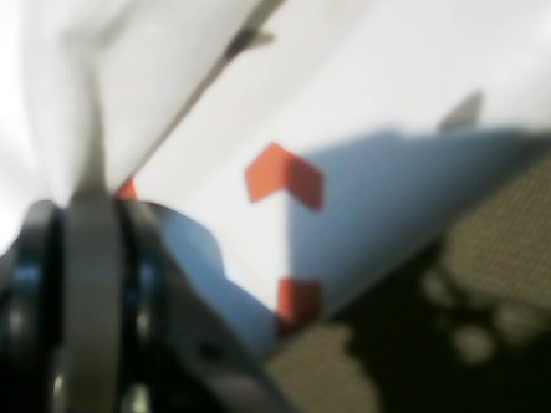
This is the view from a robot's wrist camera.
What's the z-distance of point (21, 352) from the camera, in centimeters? 8.3 cm
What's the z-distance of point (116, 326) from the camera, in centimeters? 9.1 cm
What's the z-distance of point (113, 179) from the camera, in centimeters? 12.5 cm
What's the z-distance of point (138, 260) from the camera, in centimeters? 10.0 cm
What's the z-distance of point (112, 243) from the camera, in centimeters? 9.9 cm
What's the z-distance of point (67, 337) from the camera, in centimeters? 8.8 cm
